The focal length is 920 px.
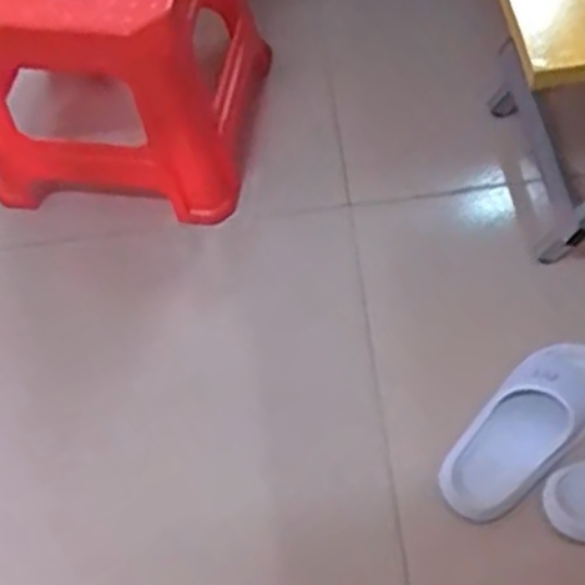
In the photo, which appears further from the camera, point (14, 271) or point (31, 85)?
point (31, 85)

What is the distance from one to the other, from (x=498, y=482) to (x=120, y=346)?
0.44 m

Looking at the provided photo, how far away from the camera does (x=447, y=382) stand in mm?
1043

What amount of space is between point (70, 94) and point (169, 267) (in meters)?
0.41

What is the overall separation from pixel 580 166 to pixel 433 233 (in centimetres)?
20.3

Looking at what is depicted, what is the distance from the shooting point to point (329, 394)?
1013 mm

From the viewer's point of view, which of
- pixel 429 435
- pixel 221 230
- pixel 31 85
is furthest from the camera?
pixel 31 85

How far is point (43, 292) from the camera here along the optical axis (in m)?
1.09

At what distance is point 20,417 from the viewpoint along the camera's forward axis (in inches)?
39.74

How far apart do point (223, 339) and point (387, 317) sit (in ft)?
0.63

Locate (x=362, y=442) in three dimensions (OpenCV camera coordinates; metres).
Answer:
(0.074, 0.160, 0.974)

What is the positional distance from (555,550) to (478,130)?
0.54m

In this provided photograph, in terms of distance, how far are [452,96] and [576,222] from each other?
0.30 metres

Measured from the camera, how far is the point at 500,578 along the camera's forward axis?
98.3 centimetres

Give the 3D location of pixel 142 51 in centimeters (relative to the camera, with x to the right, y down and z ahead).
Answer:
(-15.5, -24.9, 96.9)

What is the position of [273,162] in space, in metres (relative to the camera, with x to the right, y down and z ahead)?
(-0.025, -0.173, 1.238)

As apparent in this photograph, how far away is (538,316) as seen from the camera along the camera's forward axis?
3.513 feet

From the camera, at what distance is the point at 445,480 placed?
35.85 inches

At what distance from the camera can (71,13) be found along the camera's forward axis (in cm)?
96.8

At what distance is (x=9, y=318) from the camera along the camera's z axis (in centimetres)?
109.5

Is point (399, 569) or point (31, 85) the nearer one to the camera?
point (399, 569)

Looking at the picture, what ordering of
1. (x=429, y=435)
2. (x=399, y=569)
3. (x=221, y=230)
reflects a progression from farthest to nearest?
1. (x=221, y=230)
2. (x=429, y=435)
3. (x=399, y=569)

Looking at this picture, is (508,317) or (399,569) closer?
(399,569)
